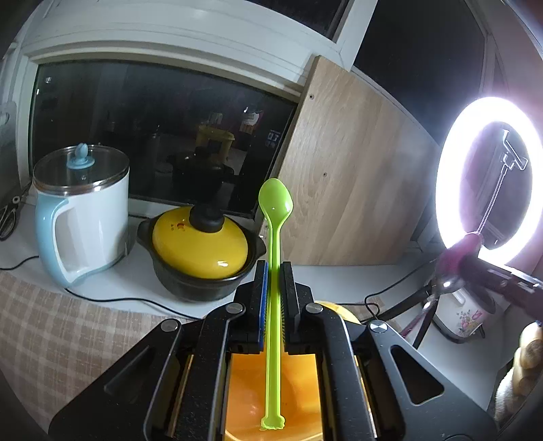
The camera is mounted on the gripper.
Question: Compute the depth of the surface at (x=299, y=184) in camera coordinates. Reply in plain English.
Answer: Approximately 364 millimeters.

Question: I want to know how far the surface at (x=319, y=75) is from the camera. Reply in plain English.
Answer: Its depth is about 287 millimeters.

Question: Estimate the distance between the camera and the surface at (x=110, y=288). Reply in plain English.
Answer: Roughly 220 millimeters.

Question: depth of the surface at (x=429, y=157)
Reply in plain English.
Answer: Around 474 millimeters.

Question: What is the direct line distance between the surface at (x=319, y=75) and the surface at (x=437, y=203)? Reply in plain English.
Answer: My estimate is 268 millimeters.

Question: Depth estimate for the surface at (x=360, y=179), please. Reply in plain English.
Answer: It's about 409 millimeters away.

